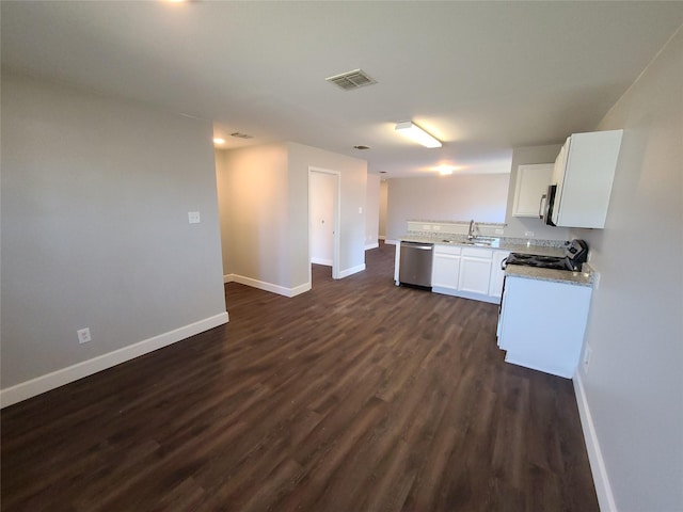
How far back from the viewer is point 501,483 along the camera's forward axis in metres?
1.62

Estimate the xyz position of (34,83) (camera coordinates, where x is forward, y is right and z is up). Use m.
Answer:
(2.13, -2.32, 1.30)

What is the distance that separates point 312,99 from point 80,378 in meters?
3.21

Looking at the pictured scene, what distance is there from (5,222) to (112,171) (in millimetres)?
816

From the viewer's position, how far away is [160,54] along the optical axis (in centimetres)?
178

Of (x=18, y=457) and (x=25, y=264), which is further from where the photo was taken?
(x=25, y=264)

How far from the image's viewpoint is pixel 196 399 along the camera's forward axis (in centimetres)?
227

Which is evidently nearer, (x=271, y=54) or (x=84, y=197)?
(x=271, y=54)

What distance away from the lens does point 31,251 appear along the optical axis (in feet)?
7.23

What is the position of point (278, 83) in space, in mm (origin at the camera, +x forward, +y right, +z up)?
(2156, -485, 1317)

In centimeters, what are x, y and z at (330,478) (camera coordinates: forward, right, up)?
(163, -6, -128)

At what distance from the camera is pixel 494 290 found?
14.6 feet

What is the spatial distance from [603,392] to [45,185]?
4267 millimetres

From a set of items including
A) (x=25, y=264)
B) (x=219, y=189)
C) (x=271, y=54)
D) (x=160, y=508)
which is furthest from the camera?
(x=219, y=189)

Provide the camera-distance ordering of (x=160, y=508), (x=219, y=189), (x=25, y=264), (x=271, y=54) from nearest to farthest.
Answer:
(x=160, y=508) → (x=271, y=54) → (x=25, y=264) → (x=219, y=189)

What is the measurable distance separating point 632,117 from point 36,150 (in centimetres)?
439

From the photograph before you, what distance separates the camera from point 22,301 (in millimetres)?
2189

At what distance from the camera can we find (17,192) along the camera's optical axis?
2.11m

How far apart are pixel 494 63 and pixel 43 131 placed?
10.9ft

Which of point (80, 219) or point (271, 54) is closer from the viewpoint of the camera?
point (271, 54)

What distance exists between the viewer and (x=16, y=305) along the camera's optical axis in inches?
85.3

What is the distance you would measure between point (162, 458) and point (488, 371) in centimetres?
270

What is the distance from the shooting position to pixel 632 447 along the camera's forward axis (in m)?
1.32
